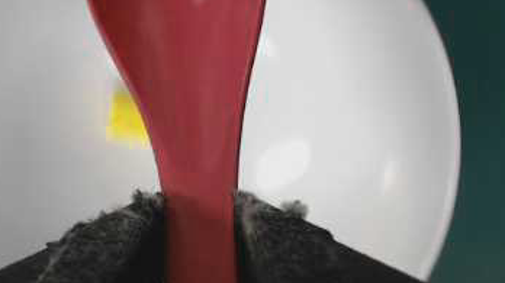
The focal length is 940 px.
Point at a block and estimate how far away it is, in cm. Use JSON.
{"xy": [122, 118], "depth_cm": 30.5}
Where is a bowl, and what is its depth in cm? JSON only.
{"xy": [367, 87], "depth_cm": 27.7}
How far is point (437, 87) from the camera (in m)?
0.245
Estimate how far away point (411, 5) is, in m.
0.244
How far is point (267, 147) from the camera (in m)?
0.304
